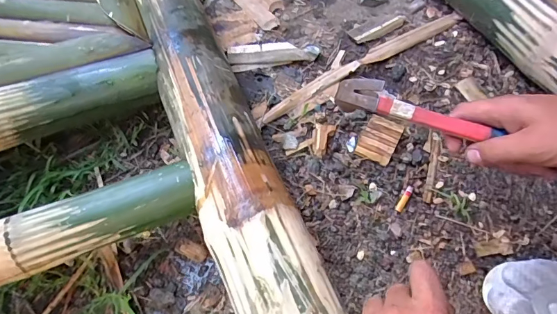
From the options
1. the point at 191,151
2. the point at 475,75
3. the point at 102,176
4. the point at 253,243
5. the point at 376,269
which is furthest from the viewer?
the point at 475,75

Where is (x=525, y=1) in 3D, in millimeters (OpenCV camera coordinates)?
(344, -216, 552)

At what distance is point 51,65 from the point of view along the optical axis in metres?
0.49

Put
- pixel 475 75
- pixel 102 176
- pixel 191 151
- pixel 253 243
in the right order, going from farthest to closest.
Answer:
pixel 475 75 > pixel 102 176 > pixel 191 151 > pixel 253 243

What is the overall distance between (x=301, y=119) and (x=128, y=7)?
0.28m

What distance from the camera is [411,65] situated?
2.101ft

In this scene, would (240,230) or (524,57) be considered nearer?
(240,230)

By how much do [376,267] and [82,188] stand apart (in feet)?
1.36

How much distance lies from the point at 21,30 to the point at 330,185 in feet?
1.54

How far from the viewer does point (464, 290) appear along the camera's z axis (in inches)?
19.50

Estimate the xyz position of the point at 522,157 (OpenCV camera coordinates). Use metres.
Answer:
(0.202, 0.000, 0.328)

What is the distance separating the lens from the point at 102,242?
42.8cm

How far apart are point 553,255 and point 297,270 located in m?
0.36

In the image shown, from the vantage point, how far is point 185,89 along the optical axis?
474mm

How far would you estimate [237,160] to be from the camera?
426mm

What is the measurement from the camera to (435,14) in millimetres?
687

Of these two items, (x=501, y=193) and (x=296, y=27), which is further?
(x=296, y=27)

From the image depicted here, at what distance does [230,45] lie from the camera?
638mm

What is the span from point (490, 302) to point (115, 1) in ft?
1.99

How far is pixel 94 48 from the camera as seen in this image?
1.660ft

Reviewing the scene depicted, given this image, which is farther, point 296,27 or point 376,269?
point 296,27

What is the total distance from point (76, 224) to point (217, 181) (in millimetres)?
153

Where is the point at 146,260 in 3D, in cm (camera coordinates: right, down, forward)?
(-17.0, 13.3, 50.9)
